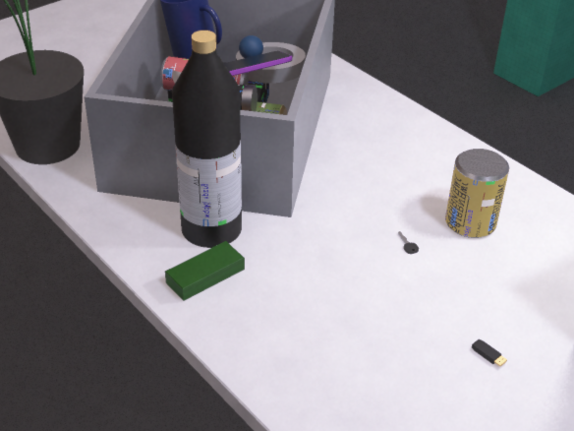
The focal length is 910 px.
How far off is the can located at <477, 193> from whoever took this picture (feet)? 4.1 ft
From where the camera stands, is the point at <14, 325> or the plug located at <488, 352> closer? the plug located at <488, 352>
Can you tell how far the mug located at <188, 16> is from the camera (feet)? 4.9 ft
